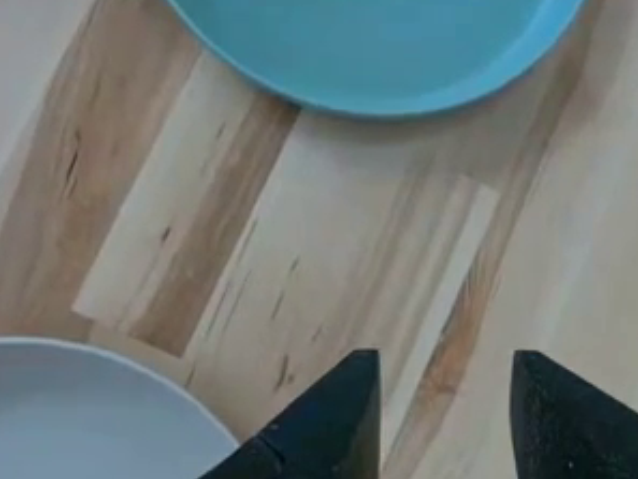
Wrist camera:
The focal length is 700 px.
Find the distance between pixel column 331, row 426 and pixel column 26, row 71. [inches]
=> Around 9.4 inches, point to point.
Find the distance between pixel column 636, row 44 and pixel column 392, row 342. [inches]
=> Around 6.7 inches, point to point.
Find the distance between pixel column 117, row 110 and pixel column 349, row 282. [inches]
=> Around 4.3 inches, point to point.
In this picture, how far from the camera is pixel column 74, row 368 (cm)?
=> 25.6 centimetres from the camera.
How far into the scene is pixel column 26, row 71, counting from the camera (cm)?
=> It's about 27.3 centimetres away.
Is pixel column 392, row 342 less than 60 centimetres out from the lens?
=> yes
